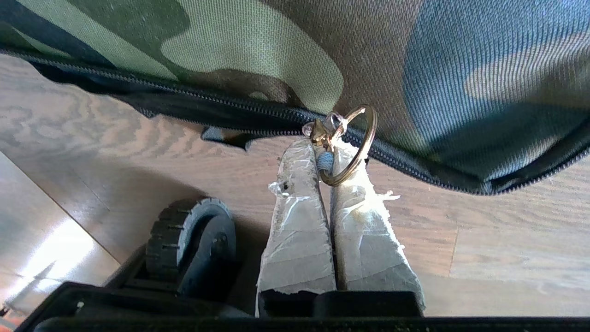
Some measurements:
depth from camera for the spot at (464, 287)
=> roughly 48.3 cm
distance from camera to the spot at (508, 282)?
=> roughly 45.0 cm
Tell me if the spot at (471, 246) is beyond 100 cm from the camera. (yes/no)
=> no
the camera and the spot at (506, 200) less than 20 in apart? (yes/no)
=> yes
